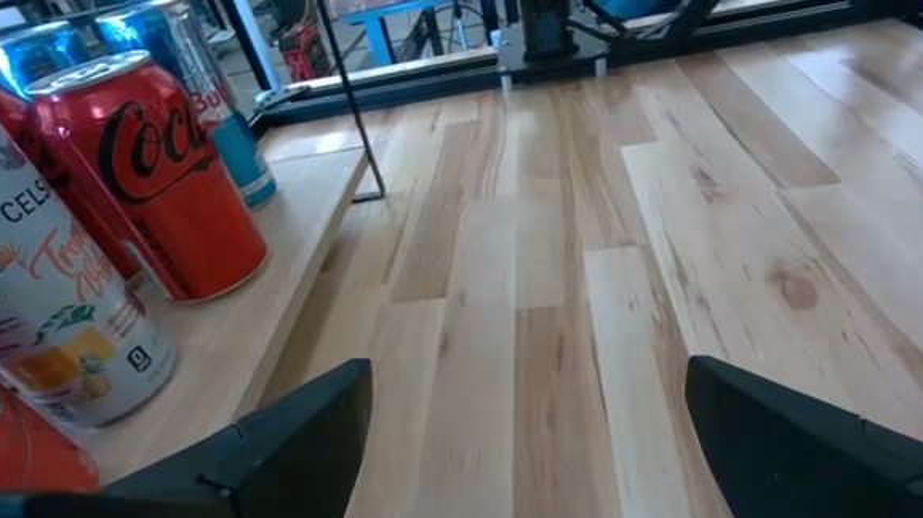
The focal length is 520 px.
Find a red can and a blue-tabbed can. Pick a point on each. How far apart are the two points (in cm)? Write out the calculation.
Red can: pixel (115, 111), depth: about 22.8 cm
Blue-tabbed can: pixel (32, 53), depth: about 29.6 cm
Difference across the image: about 11.2 cm
Depth difference = 29.6 - 22.8 = 6.8 cm
Straight-line distance = sqrt(difference across the image^2 + depth difference^2) = sqrt(11.2^2 + 6.8^2) = 13.1 cm
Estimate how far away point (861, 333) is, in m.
0.248
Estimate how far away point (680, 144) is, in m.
0.424
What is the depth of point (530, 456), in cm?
23.1
